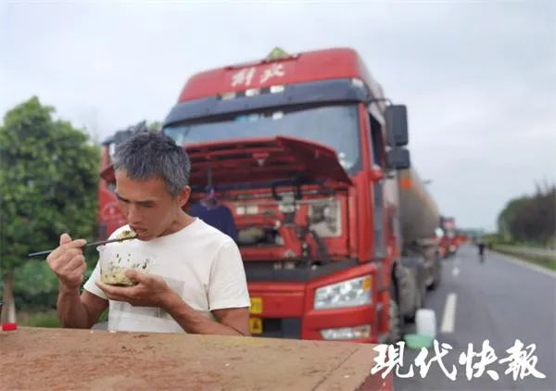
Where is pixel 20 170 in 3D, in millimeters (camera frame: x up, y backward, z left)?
(399, -8750, 4179)

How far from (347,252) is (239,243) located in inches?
37.8

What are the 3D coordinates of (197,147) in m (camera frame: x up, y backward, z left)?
(0.38, -4.27, 0.64)

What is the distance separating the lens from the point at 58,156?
941cm

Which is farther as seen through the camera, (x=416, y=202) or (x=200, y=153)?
(x=416, y=202)

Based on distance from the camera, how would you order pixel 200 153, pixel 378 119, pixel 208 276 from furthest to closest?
pixel 378 119, pixel 200 153, pixel 208 276

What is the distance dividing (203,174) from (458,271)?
59.4ft

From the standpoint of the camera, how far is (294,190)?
4684 mm

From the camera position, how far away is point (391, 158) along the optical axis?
16.7 ft

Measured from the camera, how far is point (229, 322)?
178cm

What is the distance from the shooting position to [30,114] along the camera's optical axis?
30.2 ft

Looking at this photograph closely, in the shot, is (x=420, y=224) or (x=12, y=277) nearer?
(x=12, y=277)

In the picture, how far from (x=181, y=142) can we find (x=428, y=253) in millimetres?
8401

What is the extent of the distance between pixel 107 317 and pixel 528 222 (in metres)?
52.6

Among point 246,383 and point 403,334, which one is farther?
point 403,334

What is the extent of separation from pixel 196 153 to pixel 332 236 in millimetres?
1334

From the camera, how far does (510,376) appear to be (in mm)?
5289

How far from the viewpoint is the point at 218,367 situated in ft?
3.92

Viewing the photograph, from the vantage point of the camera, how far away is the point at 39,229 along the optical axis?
8.84 m

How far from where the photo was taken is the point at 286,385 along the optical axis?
1.06 meters

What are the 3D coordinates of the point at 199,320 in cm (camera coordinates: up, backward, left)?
(-40, -172, 25)

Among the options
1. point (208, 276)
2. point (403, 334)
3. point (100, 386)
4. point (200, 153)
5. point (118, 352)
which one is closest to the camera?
point (100, 386)

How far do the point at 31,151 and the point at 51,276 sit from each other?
7.00 ft
